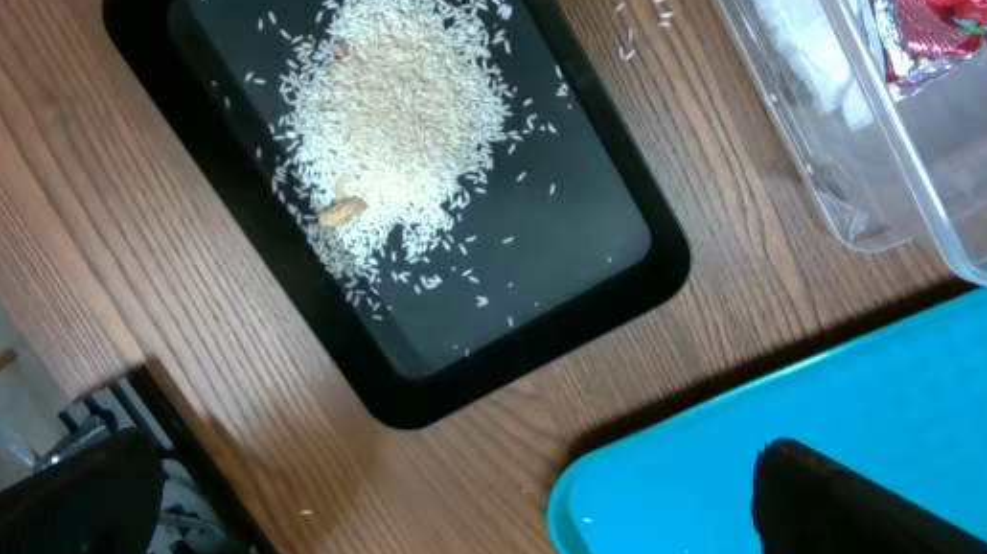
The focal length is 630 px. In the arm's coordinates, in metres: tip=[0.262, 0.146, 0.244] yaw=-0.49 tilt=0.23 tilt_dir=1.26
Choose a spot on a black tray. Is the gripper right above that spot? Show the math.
Black tray: pixel (591, 252)
Spot straight below the gripper: (480, 200)
Error right in the image ≈ 0.062 m
Error up in the image ≈ -0.028 m
Image right, in the arm's axes = (cos(yaw), sin(yaw)) = (cos(-0.49), sin(-0.49)) = (0.882, -0.471)
Image up, in the arm's axes = (-sin(yaw), cos(yaw)) = (0.471, 0.882)
Move = error right * image right + error up * image up = 0.062 * (0.882, -0.471) + (-0.028) * (0.471, 0.882) = (0.041, -0.054) m
Goal = tip + move = (0.262, 0.146) + (0.041, -0.054) = (0.303, 0.092) m
Length of the move = sqrt(0.041^2 + (-0.054)^2) = 0.068 m
Lined up (within 0.02 m)? 0.068 >= 0.02, so no
